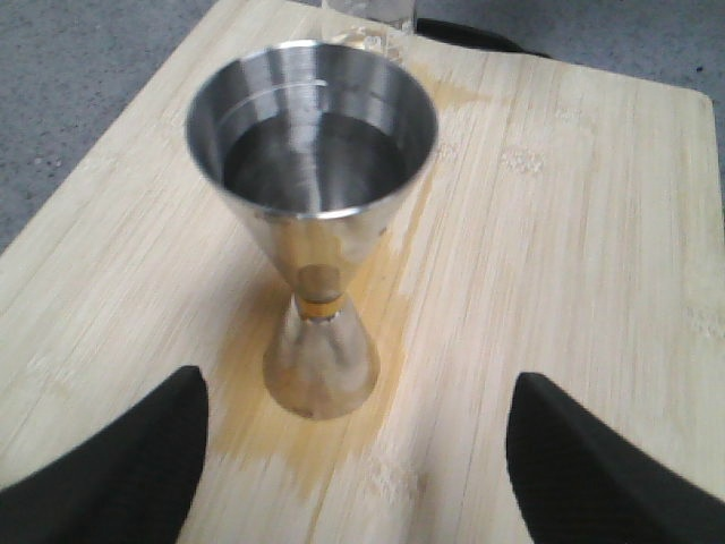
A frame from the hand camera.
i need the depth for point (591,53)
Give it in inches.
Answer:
13.6 inches
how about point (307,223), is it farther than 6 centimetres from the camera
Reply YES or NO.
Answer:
YES
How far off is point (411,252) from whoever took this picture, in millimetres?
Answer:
228 millimetres
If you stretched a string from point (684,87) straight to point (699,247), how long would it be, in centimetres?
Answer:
14.0 centimetres
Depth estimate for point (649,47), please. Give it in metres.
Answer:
0.354 metres
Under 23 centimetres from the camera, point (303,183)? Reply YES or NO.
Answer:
YES
